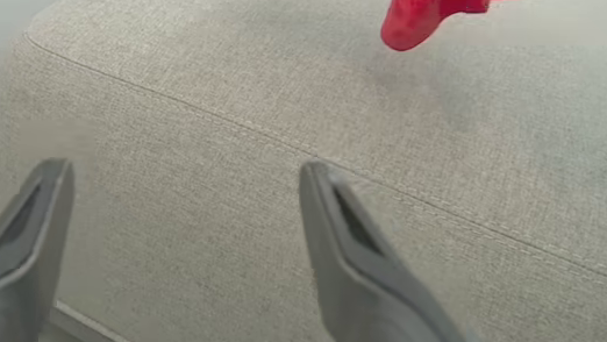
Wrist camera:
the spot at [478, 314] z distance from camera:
35.0 centimeters
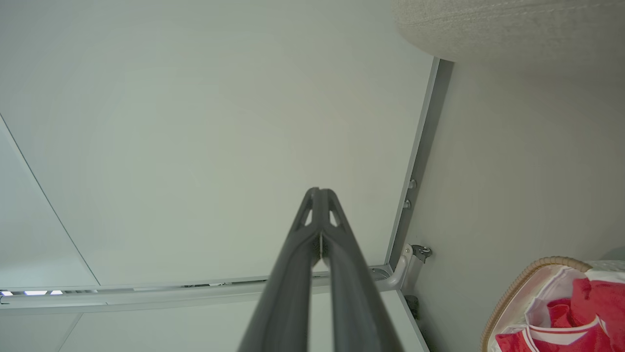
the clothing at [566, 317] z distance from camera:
33.8 centimeters
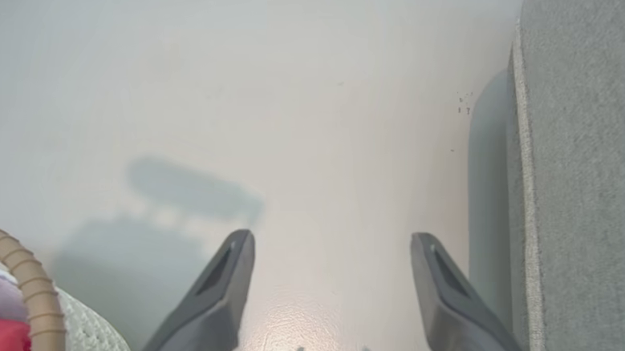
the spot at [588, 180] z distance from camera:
17.0 centimeters
